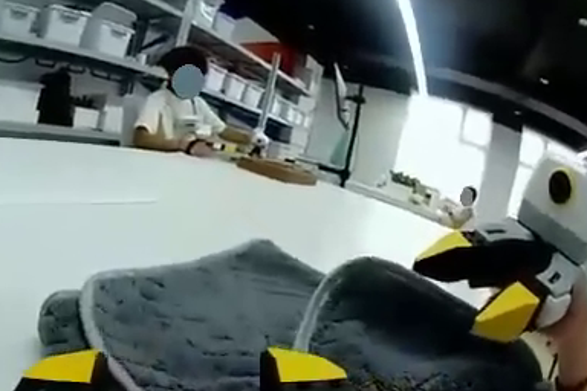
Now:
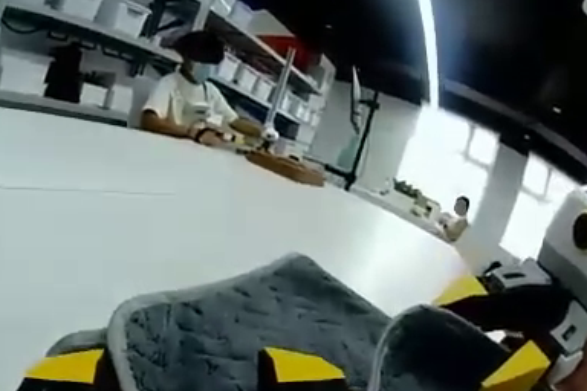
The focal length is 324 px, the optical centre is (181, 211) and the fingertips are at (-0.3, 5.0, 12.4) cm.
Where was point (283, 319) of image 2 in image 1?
[246, 293]
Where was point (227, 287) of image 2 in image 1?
[190, 267]
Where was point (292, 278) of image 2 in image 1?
[253, 260]
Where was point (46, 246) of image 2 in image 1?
[42, 249]
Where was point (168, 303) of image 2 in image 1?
[133, 276]
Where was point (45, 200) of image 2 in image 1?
[41, 214]
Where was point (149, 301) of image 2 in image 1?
[116, 274]
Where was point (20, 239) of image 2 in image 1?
[20, 245]
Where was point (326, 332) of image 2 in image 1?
[282, 302]
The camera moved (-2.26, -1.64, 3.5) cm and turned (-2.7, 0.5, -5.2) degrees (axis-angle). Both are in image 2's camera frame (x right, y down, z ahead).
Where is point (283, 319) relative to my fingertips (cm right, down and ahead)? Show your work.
Match in image 1: (246, 293)
Lens distortion: too large to triangulate
Depth ≈ 18.0 cm
Right of the camera ≈ 6.1 cm
Down from the camera ≈ 6.5 cm
From the fingertips = (right, down, depth) − fingertips = (6.1, 6.5, 18.0) − (-0.3, 5.0, 12.4) = (6.4, 1.5, 5.6) cm
Between the fingers? no
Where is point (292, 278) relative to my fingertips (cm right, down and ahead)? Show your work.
Match in image 1: (253, 260)
Lens distortion: too large to triangulate
Depth ≈ 23.1 cm
Right of the camera ≈ 8.4 cm
Down from the camera ≈ 5.1 cm
From the fingertips = (right, down, depth) − fingertips = (8.4, 5.1, 23.1) − (-0.3, 5.0, 12.4) = (8.7, 0.1, 10.7) cm
Between the fingers? no
